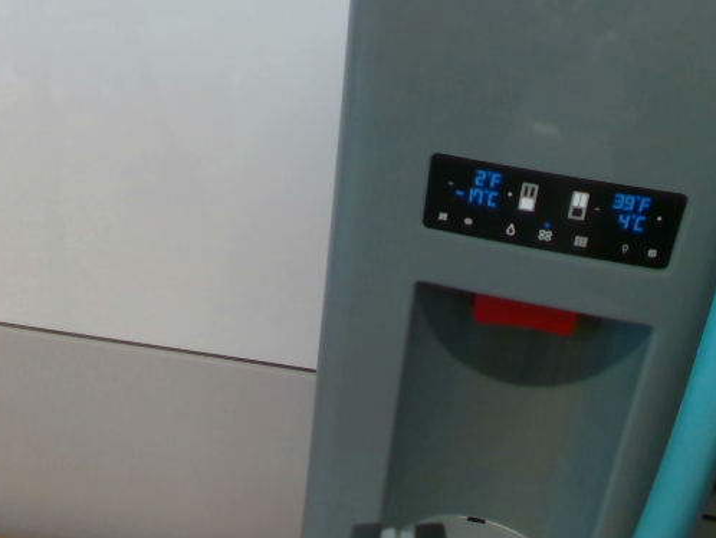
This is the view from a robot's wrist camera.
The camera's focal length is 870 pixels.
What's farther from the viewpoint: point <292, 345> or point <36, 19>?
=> Point <292, 345>.
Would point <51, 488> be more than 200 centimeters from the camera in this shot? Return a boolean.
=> False
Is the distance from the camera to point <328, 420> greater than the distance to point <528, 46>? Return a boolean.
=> True
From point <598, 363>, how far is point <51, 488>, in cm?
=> 49.5 centimeters.
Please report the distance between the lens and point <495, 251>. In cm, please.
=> 29.6 centimeters.
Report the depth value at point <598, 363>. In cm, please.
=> 33.5 centimeters.
